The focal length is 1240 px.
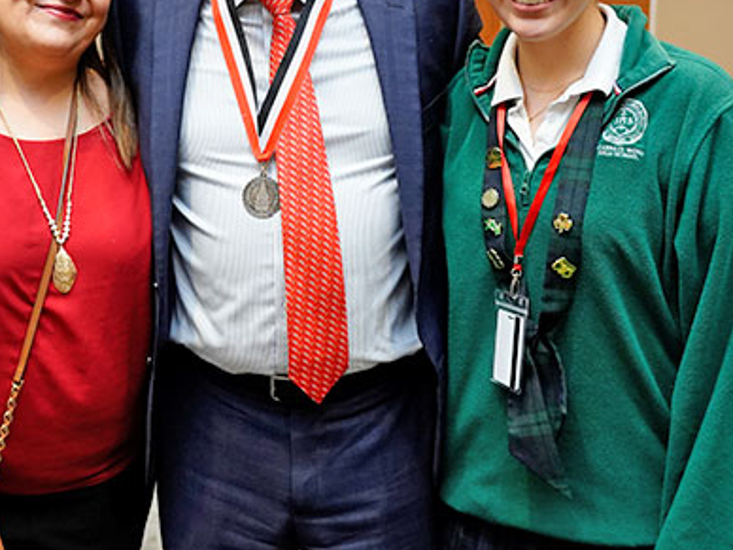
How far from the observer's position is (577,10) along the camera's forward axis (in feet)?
5.28

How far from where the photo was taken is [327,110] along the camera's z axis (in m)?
1.86

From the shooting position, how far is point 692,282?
1565 mm

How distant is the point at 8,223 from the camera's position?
1.68 metres

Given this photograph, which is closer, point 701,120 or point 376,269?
point 701,120

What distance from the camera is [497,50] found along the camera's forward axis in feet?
5.81

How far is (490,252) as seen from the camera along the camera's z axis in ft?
5.41

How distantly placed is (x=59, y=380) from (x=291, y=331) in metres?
0.34

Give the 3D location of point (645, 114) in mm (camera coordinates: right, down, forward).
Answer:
(345, -201, 1576)

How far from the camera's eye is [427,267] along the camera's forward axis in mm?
1848

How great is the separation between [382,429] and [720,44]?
5693mm

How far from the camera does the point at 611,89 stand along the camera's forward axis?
160cm

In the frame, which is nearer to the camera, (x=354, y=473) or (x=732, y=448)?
(x=732, y=448)

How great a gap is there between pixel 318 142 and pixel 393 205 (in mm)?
149

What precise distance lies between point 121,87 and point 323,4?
1.12ft

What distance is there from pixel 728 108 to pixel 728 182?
9 cm

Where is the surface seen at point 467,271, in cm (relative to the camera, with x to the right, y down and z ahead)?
(13, -1, 169)

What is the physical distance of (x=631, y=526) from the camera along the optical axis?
5.42 feet

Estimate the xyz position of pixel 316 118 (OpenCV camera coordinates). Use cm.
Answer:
(-7, -23, 183)

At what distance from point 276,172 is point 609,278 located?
511mm
